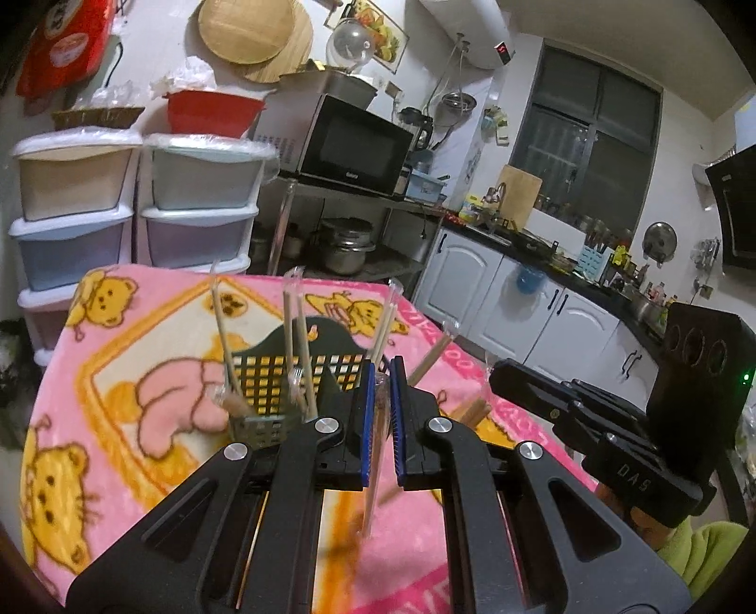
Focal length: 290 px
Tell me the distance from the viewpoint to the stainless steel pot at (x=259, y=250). around 1.025 meters
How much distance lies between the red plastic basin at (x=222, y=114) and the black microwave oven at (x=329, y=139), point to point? around 0.333 meters
